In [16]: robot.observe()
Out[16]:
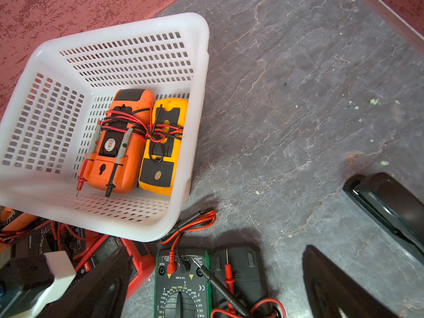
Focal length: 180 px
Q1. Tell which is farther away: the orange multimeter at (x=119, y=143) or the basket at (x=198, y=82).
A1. the orange multimeter

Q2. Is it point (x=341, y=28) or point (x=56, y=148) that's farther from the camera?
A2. point (x=56, y=148)

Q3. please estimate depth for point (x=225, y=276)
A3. 218 millimeters

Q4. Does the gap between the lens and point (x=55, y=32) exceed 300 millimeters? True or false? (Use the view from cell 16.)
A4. true

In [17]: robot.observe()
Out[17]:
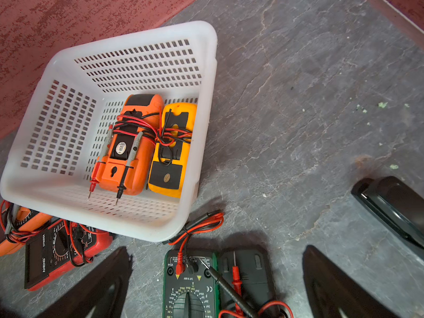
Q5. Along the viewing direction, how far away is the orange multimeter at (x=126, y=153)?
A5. 291 millimeters

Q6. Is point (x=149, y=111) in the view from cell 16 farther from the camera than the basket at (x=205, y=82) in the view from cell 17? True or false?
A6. true

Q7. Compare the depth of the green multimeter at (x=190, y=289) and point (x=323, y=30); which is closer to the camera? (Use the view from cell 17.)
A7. the green multimeter at (x=190, y=289)

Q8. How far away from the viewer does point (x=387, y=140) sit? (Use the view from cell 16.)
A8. 225 millimeters

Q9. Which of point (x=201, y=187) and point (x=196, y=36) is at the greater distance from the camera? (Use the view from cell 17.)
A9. point (x=201, y=187)

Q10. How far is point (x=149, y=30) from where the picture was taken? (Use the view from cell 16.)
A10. 250 millimeters

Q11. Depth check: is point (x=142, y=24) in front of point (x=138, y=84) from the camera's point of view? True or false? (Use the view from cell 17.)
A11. false

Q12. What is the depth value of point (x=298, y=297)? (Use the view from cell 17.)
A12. 221 millimeters

